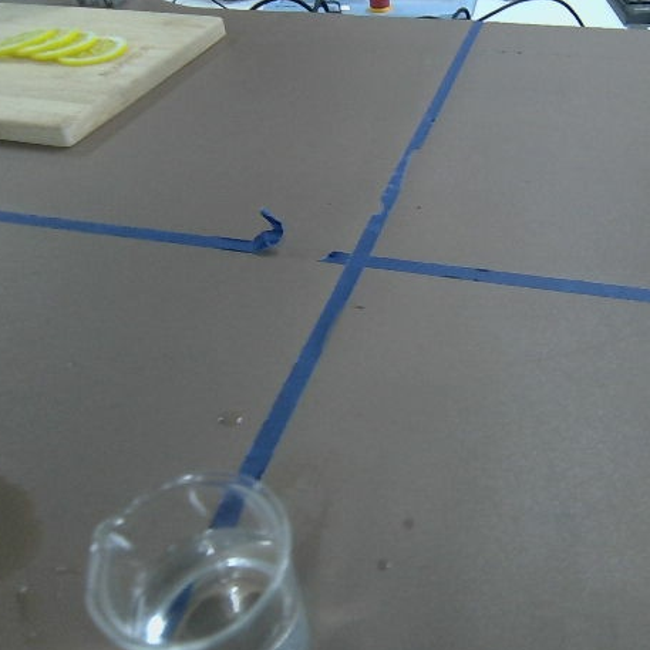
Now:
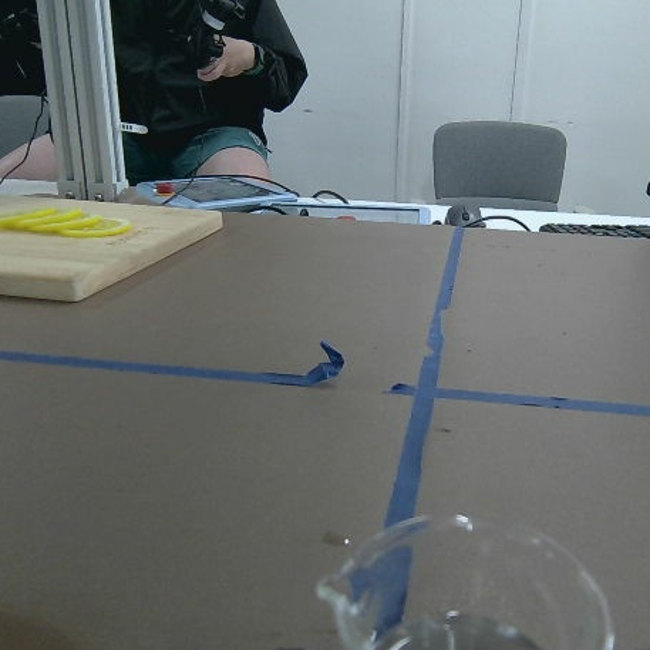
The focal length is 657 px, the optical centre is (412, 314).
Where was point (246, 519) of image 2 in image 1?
[163, 397]
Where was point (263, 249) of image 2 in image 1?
[259, 67]
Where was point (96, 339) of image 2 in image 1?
[79, 194]
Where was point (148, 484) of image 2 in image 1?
[94, 359]
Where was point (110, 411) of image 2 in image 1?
[77, 281]
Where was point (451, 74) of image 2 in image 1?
out of view
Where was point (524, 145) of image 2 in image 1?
out of view
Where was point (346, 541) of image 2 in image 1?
[238, 420]
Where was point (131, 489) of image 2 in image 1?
[80, 364]
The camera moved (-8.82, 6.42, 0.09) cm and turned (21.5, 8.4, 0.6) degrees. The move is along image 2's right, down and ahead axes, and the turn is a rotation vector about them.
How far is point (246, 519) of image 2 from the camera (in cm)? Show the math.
Same point in image 1: (163, 397)
Lens distortion: small
With the camera's turn undone = (163, 397) rotated by (-21.5, -8.4, -0.6) degrees = (2, 697)
Shift in x = 2 - 246 = -244 px
Pixels from centre = 2 - 412 = -410 px
Depth = (focal length * move right - pixels from centre * move ahead) / shift = (657 * (-8.82) - (-410) * 0.09) / (-244) = (-5794.74 - (-36.9)) / (-244) = -5757.84 / (-244) = 23.6 cm
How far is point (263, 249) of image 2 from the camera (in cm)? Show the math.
Same point in image 1: (259, 67)
Lens distortion: small
With the camera's turn undone = (259, 67) rotated by (-21.5, -8.4, -0.6) degrees = (165, 322)
Shift in x = 165 - 263 = -98 px
Pixels from centre = 165 - 412 = -247 px
Depth = (focal length * move right - pixels from centre * move ahead) / shift = (657 * (-8.82) - (-247) * 0.09) / (-98) = (-5794.74 - (-22.23)) / (-98) = -5772.51 / (-98) = 58.9 cm
